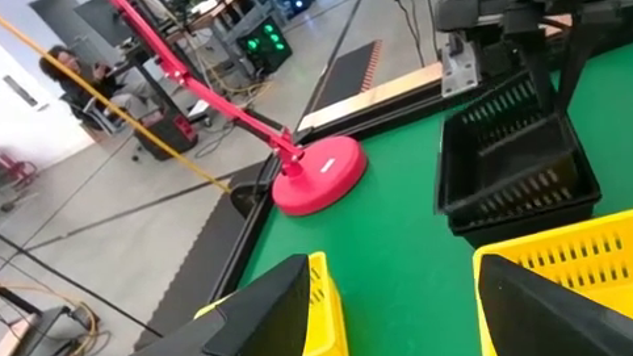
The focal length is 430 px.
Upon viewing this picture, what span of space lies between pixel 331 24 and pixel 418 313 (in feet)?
16.814

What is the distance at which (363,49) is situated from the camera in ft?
12.741

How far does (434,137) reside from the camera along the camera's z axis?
58.0 centimetres

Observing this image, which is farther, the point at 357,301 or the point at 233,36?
the point at 233,36

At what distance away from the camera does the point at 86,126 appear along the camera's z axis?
5271mm

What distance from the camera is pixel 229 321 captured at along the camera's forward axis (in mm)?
71

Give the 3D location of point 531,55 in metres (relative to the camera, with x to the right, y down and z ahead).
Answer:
(0.165, -0.094, 0.319)

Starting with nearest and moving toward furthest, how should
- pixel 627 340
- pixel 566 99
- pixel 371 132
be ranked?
pixel 627 340 → pixel 566 99 → pixel 371 132

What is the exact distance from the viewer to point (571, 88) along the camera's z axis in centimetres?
32.3

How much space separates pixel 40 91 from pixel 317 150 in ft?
17.737

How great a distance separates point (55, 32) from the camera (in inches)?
182.33

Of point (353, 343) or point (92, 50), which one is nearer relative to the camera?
point (353, 343)

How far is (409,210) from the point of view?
0.486 meters

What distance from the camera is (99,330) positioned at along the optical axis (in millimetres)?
2542

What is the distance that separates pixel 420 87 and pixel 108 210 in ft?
13.464

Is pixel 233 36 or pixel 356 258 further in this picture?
pixel 233 36

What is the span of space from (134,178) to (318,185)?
438.0 centimetres

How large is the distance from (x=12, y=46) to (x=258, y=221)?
17.902 feet

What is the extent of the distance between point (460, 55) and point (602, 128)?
0.294 m

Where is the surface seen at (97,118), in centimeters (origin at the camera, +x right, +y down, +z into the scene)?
(-243.3, -65.1, 500.6)

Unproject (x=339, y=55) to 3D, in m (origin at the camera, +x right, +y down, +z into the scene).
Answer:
(0.228, -1.150, 4.100)

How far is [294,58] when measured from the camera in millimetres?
4971

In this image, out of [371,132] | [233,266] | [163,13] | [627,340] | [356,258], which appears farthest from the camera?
[163,13]
